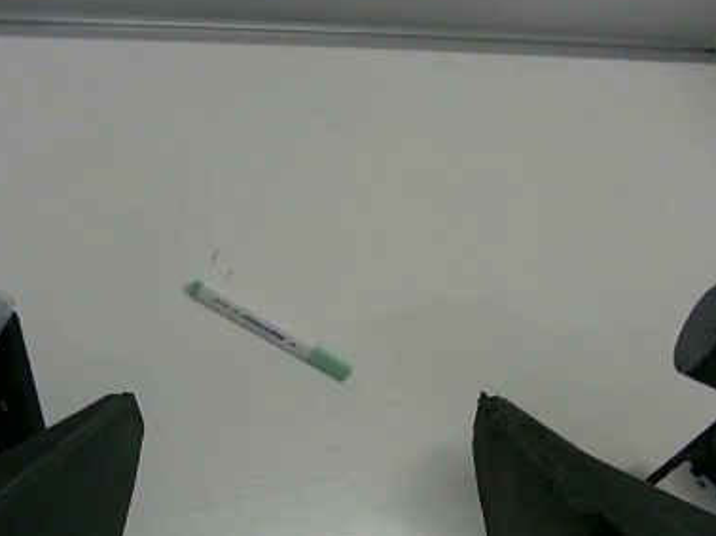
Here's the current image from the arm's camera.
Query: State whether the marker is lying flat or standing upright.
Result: Lying flat
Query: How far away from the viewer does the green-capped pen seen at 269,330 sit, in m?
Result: About 0.500 metres.
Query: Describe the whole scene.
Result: A white marker with green ends lies diagonally on a mostly bare white surface with a couple of small dark marks near it. Two dark gripper fingers reach in from the bottom corners, and other dark objects are partly visible at the left and right edges. A grey strip runs along the top of the view.
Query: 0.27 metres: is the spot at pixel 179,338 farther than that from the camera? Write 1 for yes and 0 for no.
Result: 1
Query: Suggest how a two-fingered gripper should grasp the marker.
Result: Pinch it across the middle of its barrel.
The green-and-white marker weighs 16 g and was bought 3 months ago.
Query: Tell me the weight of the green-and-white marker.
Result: The green-and-white marker weighs 16 g.
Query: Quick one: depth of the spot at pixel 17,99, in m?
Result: About 0.536 metres.
